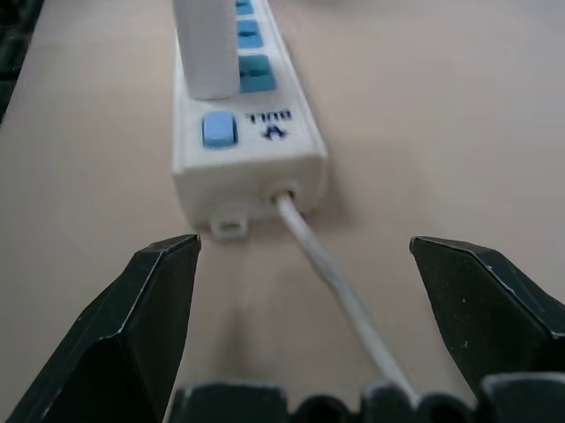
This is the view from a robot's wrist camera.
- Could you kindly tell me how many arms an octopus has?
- An octopus has eight arms.
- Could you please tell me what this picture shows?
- It shows a white power strip with blue details and a white cord on a pale, beige surface, with dark gripper fingers in the foreground.
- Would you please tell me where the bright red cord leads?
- The cord is white, not red.
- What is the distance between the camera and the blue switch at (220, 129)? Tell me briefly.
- Relative to the camera, the blue switch at (220, 129) sits at a depth of 5.2 inches.
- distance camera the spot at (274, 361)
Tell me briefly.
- Along the camera's viewing axis, the spot at (274, 361) is 4.5 inches out.
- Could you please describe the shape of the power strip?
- It is a long rectangular block with slightly rounded corners.
